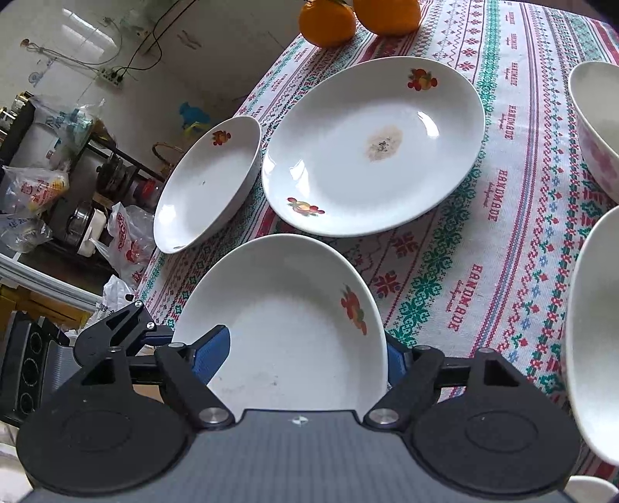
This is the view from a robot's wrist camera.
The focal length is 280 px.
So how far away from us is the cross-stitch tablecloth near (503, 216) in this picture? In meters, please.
Approximately 0.142 m.
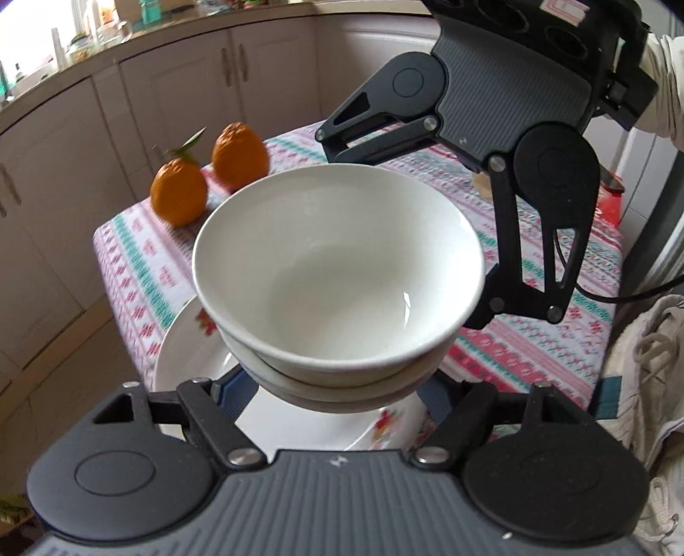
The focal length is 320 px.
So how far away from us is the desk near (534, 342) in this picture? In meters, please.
Approximately 0.238 m.
